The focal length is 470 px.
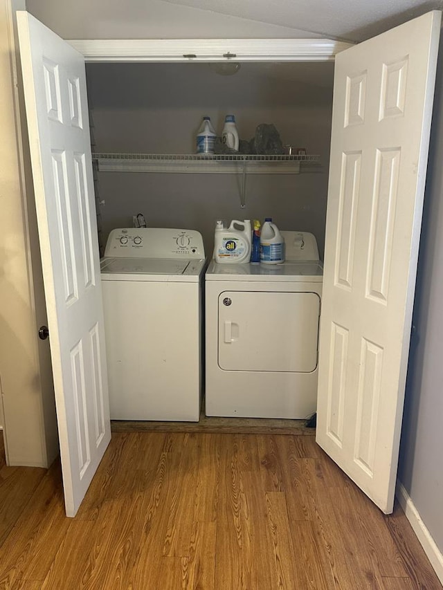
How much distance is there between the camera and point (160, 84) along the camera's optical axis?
10.5 ft

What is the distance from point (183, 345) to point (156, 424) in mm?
482

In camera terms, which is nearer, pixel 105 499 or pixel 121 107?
pixel 105 499

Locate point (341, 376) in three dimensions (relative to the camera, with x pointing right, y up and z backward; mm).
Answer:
(545, -371, -2127)

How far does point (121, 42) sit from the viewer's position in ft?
6.62

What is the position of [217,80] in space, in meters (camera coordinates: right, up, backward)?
(-0.03, 1.44, -3.15)

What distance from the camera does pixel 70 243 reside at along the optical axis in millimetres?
1852

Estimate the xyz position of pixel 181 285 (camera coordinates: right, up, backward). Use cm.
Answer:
(-21, 5, -242)

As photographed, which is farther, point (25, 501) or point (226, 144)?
point (226, 144)

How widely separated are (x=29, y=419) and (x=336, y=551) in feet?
4.67

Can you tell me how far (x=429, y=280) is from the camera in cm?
176

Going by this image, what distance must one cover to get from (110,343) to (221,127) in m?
1.75

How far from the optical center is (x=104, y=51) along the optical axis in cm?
203

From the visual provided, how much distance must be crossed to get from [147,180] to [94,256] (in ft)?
4.68

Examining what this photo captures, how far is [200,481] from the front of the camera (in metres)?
2.15

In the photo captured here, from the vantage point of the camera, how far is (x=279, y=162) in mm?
3254

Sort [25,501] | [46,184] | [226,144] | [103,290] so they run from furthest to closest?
1. [226,144]
2. [103,290]
3. [25,501]
4. [46,184]

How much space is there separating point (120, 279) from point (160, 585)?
139cm

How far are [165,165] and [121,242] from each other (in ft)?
2.57

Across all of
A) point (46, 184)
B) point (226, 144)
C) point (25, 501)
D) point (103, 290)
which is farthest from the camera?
point (226, 144)

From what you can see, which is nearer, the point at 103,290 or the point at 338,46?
the point at 338,46

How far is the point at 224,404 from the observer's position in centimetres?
263

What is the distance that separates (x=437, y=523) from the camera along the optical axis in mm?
1674
